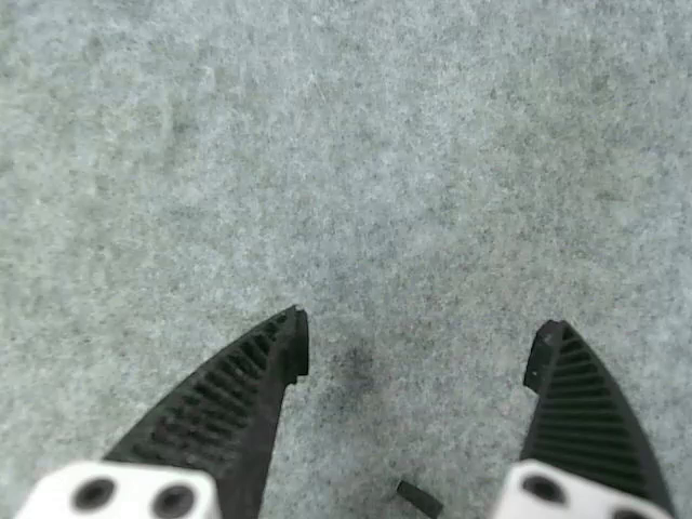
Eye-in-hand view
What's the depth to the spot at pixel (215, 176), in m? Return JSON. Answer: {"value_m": 0.135}
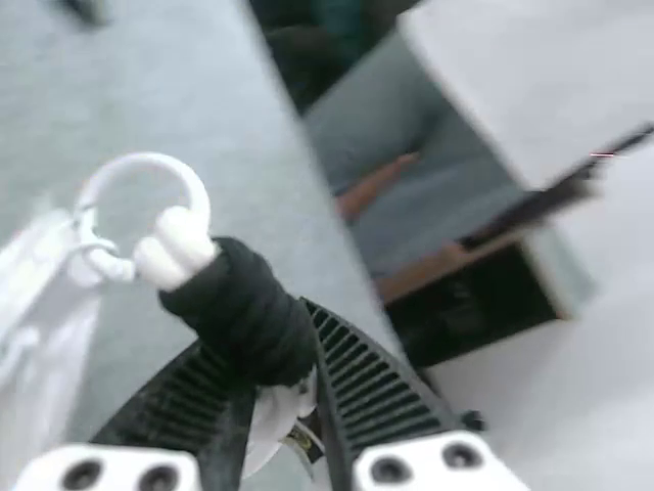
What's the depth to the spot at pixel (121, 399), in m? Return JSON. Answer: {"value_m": 0.297}
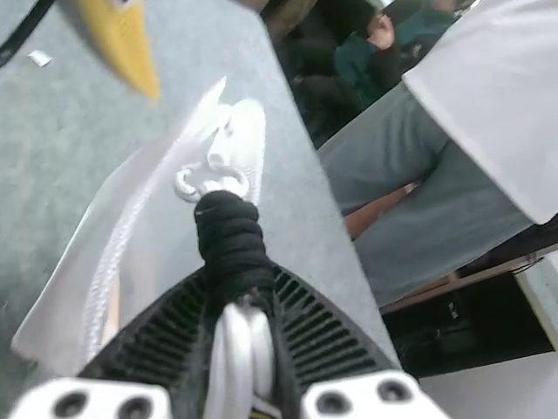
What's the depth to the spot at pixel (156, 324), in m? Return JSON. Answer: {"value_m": 0.095}
